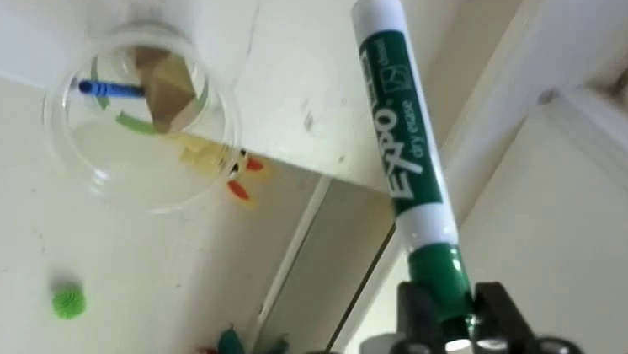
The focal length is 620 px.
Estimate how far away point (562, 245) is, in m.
0.438
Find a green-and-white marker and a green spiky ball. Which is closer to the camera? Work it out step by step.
Green-and-white marker: at (405, 145), depth ~ 18.9 cm
Green spiky ball: at (68, 299), depth ~ 73.6 cm
Depths: 18.9 < 73.6
Closer: green-and-white marker
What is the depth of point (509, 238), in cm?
48.7
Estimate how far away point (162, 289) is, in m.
0.776
